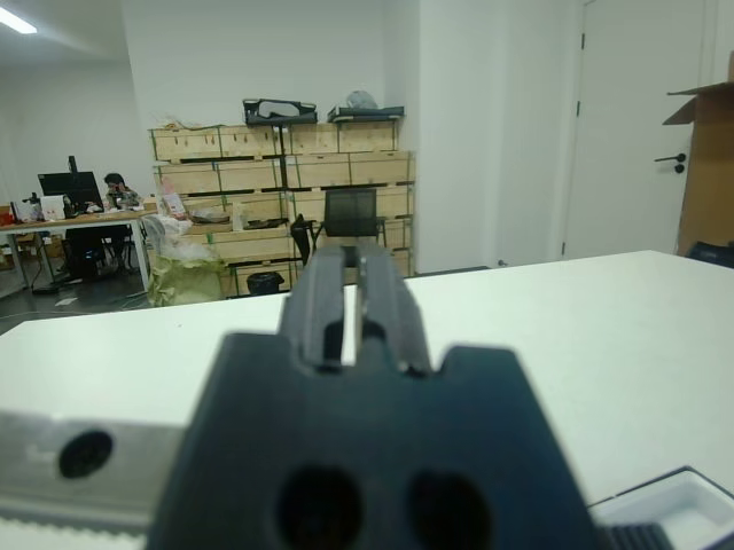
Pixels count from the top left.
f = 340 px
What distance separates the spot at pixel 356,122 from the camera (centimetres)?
279 cm
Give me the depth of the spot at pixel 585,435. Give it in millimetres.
282 mm
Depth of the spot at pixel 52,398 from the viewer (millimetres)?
375 mm
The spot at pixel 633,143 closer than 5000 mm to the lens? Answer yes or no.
yes
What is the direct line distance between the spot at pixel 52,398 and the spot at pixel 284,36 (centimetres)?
331 cm
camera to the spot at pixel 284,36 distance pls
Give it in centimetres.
286 cm
